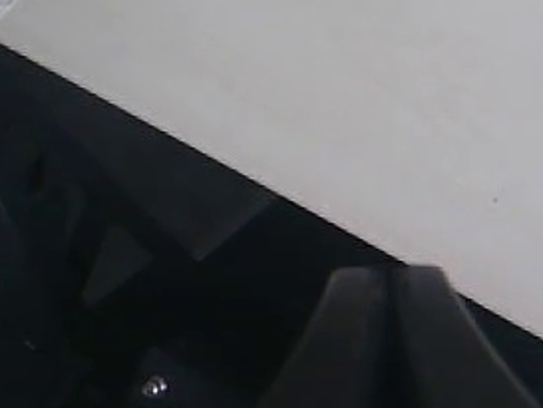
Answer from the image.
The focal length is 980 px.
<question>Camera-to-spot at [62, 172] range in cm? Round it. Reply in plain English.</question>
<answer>Roughly 57cm.</answer>
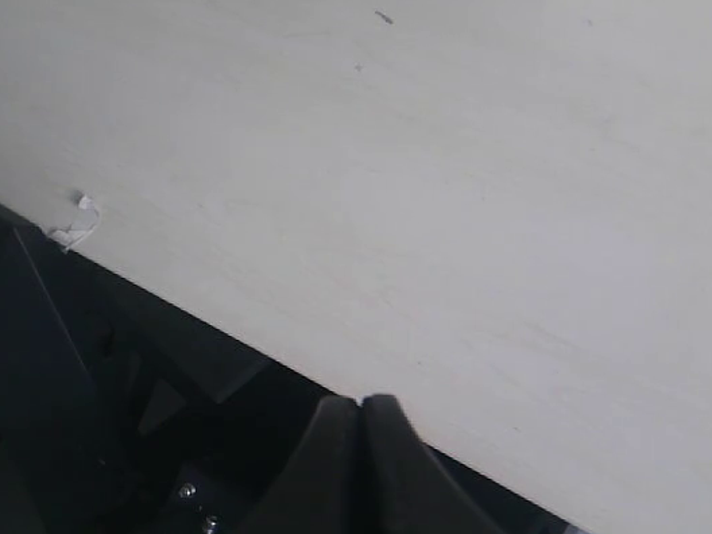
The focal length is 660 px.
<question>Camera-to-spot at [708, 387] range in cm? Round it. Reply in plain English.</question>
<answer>Roughly 32cm.</answer>
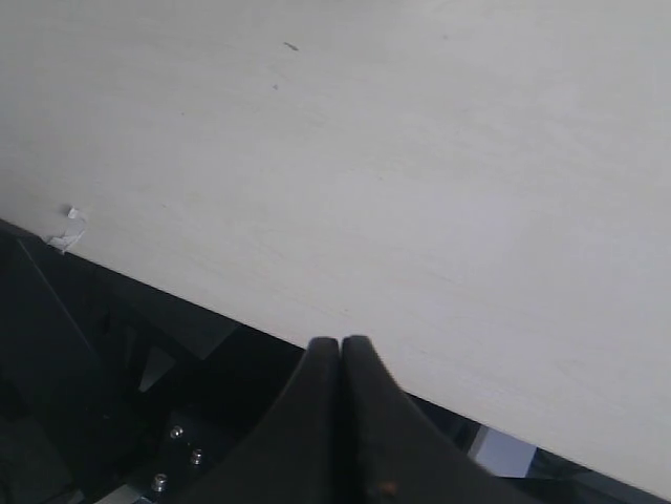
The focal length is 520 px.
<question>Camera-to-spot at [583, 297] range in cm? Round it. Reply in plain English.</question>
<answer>Roughly 33cm.</answer>
